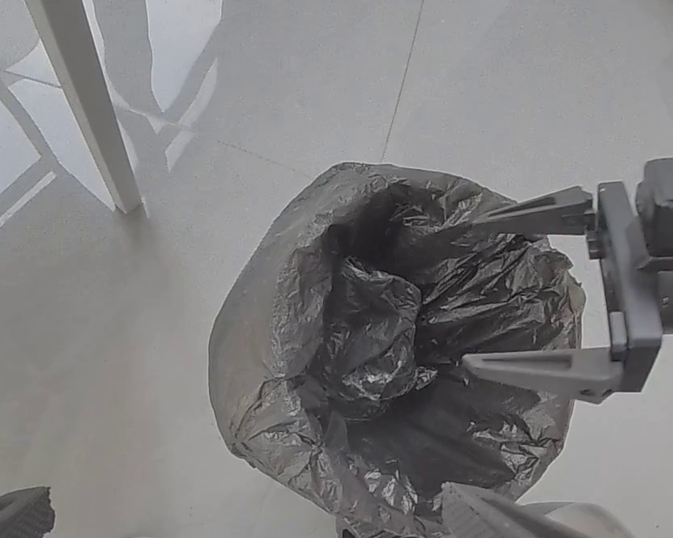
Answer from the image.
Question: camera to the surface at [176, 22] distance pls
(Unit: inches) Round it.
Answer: 21 inches

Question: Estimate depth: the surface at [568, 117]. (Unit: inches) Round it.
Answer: 29 inches

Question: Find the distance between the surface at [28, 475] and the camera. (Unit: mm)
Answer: 339 millimeters

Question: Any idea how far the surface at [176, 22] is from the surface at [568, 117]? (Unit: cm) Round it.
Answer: 69 centimeters

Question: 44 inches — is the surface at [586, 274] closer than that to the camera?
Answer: Yes

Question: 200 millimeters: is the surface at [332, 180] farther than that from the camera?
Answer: Yes

